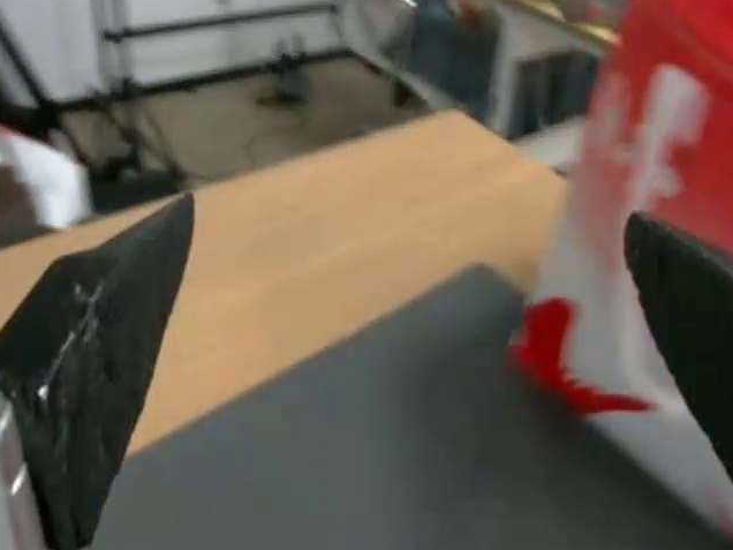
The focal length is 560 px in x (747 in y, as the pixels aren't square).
Measured from the camera, the point at (318,97) sits behind the point at (284,183) by 2.391 meters.
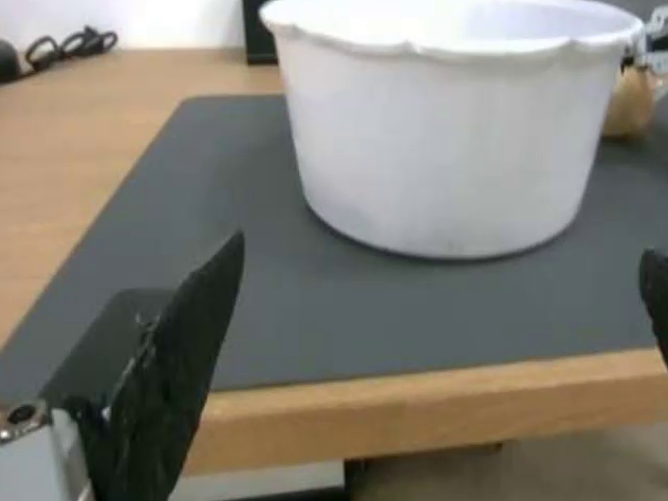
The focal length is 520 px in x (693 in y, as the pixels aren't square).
Measured from the camera, the point at (63,71) sits behind the point at (212,113) by 0.173 meters.
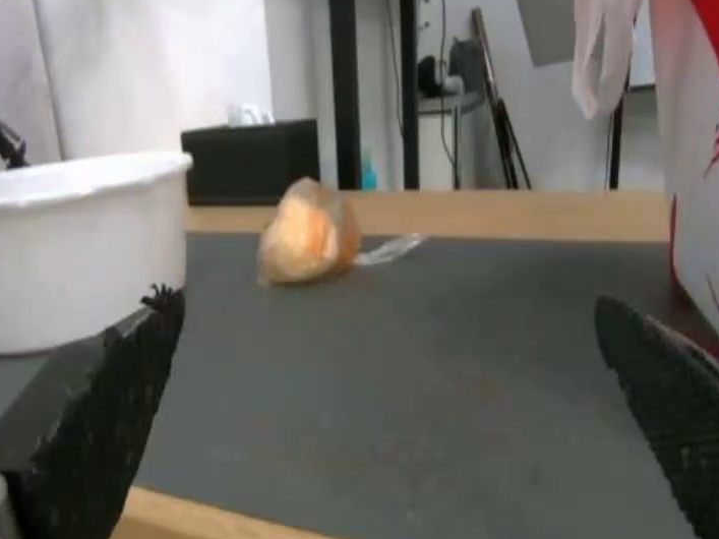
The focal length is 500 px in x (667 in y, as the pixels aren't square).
Measured from the camera, the point at (130,153) sits behind the point at (24,522) by 0.997 meters.
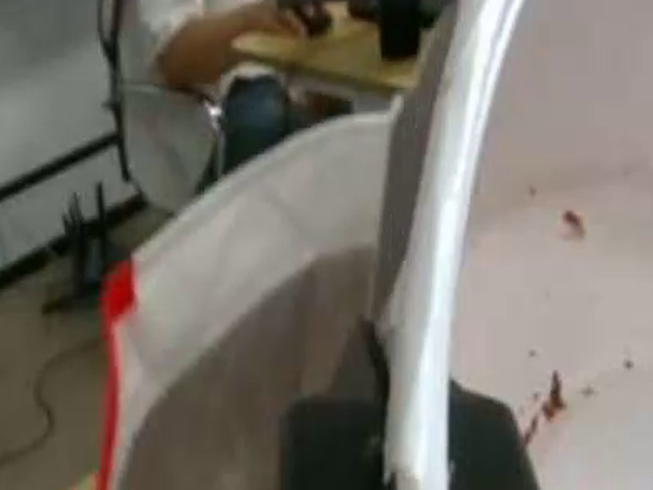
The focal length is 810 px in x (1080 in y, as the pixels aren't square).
Measured from the camera, the point at (245,35) sits behind the point at (618,133) by 1.383 meters.
